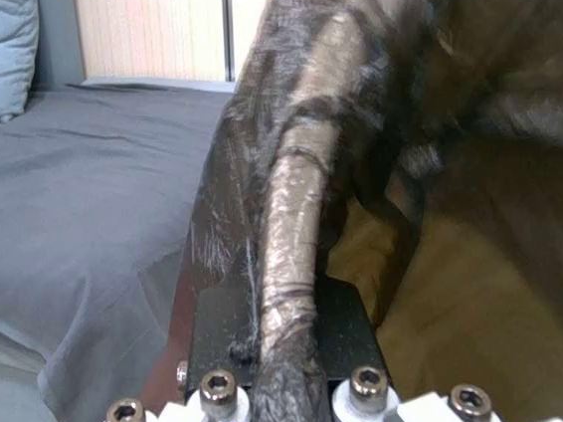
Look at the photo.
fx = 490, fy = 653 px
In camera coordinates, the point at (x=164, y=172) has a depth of 757 mm.
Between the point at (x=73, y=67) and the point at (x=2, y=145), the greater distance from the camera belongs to the point at (x=73, y=67).
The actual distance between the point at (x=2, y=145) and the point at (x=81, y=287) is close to 462 mm.
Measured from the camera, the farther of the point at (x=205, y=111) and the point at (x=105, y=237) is the point at (x=205, y=111).
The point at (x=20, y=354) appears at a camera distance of 553 mm.
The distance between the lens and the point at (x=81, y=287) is 531 mm.
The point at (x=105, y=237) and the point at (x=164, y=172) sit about 180 mm from each other.
